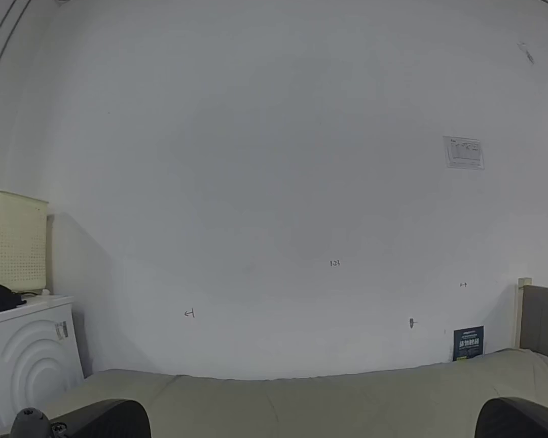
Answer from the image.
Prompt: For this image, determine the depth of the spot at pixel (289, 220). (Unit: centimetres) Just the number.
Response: 120.2

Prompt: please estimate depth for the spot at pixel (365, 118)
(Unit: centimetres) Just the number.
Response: 122.6

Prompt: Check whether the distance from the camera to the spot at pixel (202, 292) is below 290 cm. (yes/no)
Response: yes

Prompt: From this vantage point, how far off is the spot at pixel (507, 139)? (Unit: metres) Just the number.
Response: 1.150

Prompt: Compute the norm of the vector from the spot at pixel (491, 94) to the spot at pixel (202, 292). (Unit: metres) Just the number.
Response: 1.798

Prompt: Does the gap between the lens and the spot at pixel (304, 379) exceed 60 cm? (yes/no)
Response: yes

